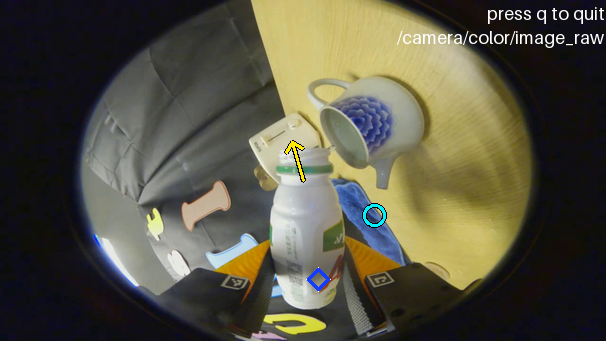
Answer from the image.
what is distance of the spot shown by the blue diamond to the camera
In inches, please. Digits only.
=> 3.4
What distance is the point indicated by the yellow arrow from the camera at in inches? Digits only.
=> 13.2
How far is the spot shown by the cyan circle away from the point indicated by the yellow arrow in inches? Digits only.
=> 11.1
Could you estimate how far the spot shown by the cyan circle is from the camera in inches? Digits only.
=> 13.1
